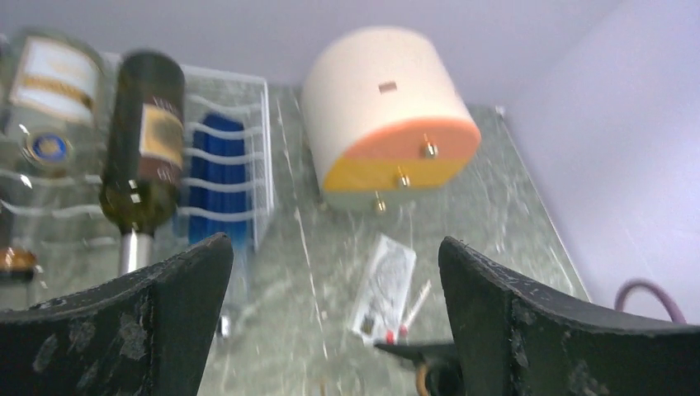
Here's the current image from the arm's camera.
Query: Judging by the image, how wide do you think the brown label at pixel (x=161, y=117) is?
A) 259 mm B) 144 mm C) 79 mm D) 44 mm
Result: D
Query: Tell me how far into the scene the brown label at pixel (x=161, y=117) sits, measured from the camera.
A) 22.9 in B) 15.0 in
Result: B
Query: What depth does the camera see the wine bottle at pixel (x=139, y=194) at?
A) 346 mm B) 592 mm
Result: A
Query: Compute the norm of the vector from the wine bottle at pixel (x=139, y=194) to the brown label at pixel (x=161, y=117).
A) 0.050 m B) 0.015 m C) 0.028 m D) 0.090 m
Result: D
